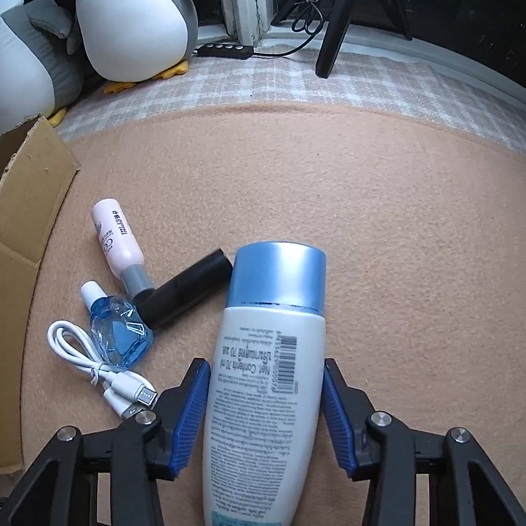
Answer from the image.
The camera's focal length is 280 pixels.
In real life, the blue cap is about 39 mm long.
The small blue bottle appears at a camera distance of 126 mm.
